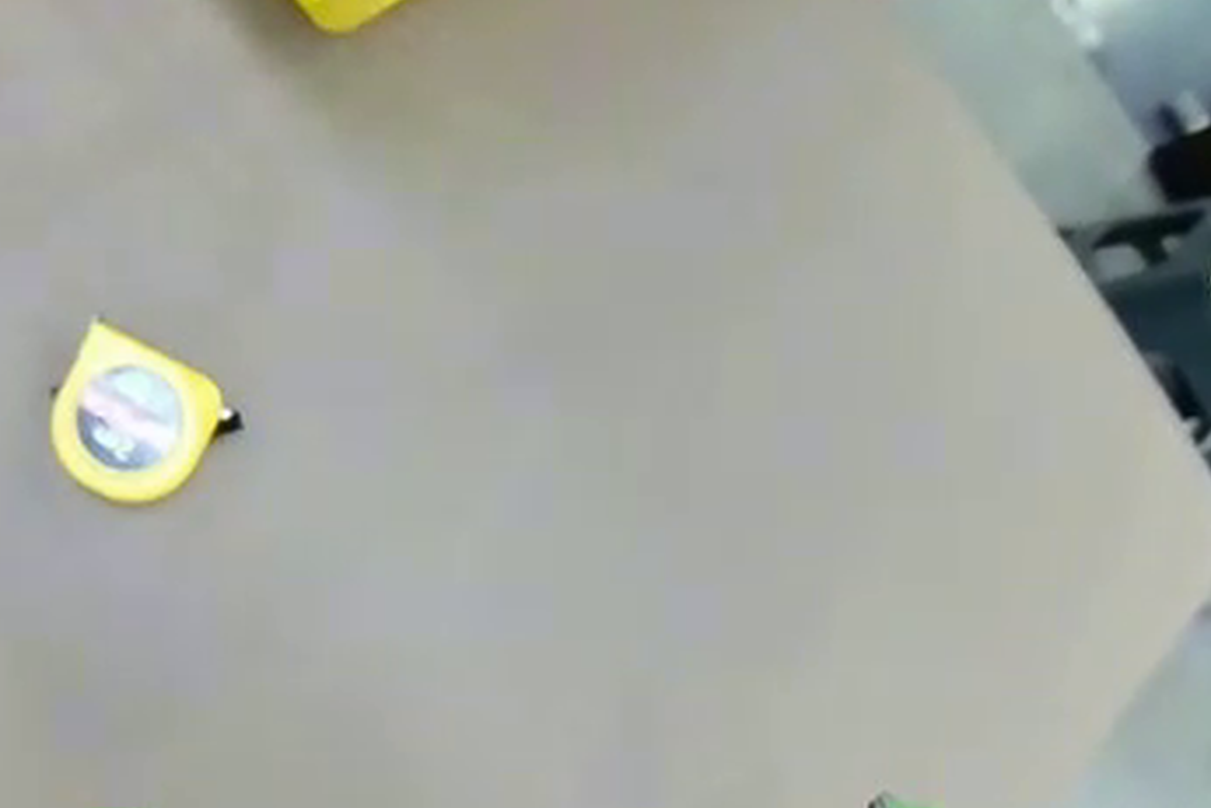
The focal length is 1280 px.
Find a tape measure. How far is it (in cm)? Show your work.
Pixel: (134, 414)
Edges: (59, 386), (198, 459)
Span in pixels = √((198 - 59)² + (459 - 386)²) = 157 px
Actual span ≈ 6.0 cm
Depth = focal length · actual span / span in pixels = 1280 · 6.0 / 157 = 48.9 cm
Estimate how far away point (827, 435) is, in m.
0.554
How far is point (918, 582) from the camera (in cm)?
55.9
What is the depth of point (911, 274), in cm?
57.6
